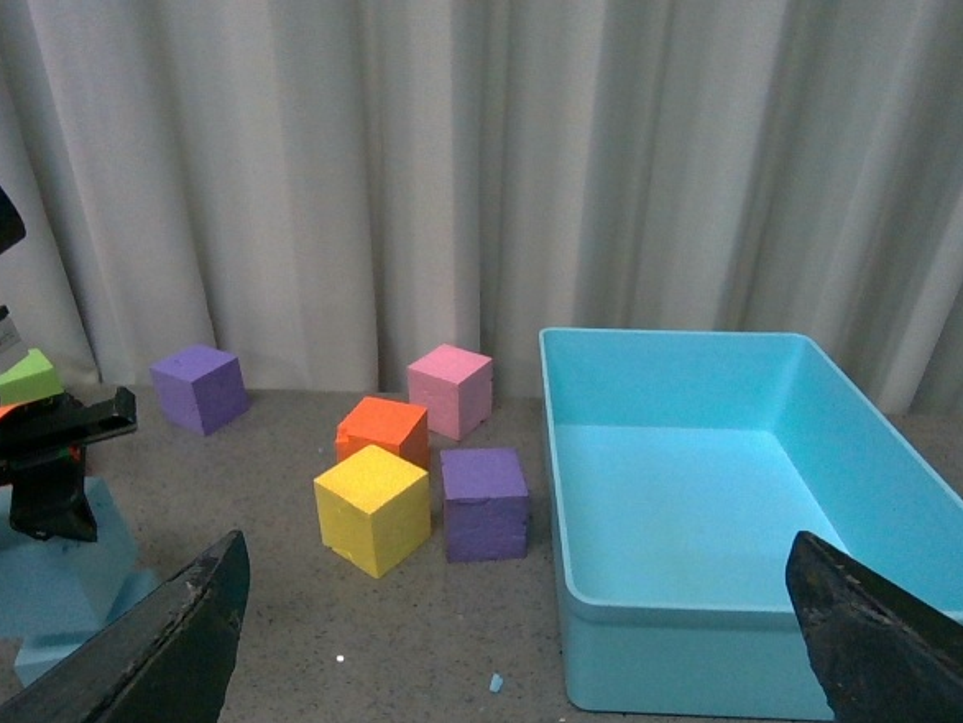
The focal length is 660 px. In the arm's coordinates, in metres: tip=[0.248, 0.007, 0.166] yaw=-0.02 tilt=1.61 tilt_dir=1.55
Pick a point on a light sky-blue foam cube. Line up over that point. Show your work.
Light sky-blue foam cube: at (28, 587)
Spot straight below the gripper: below the picture
Offset right in the picture ≈ -0.215 m
Offset up in the picture ≈ 0.155 m
Picture right, in the arm's axes = (cos(yaw), sin(yaw)) = (cos(-0.02), sin(-0.02)) = (1.000, -0.020)
Picture up, in the arm's axes = (-sin(yaw), cos(yaw)) = (0.020, 1.000)
Move = offset right × picture right + offset up × picture up = -0.215 × (1.000, -0.020) + 0.155 × (0.020, 1.000) = (-0.212, 0.159) m
Goal = tip + move = (0.248, 0.007) + (-0.212, 0.159) = (0.036, 0.166) m
Distance to move = √((-0.212)² + 0.159²) = 0.265 m
Lined up before moving (within 0.02 m)? 0.265 ≥ 0.02, so no
